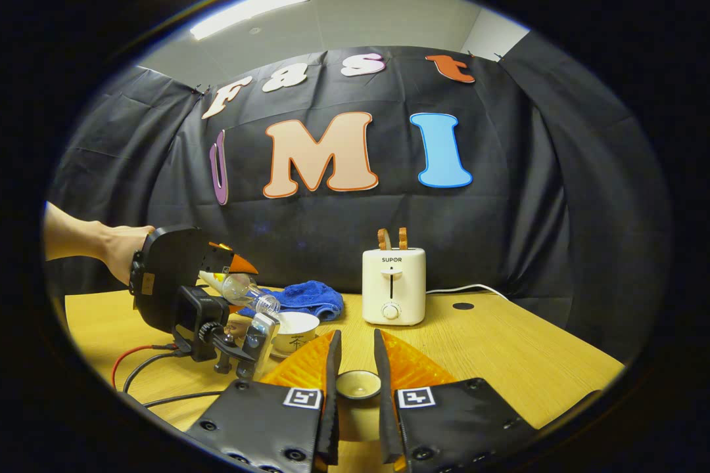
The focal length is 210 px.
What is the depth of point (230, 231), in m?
0.71
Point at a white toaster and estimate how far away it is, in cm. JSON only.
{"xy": [393, 267], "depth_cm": 38.1}
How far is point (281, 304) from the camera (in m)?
0.43
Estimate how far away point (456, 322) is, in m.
0.37
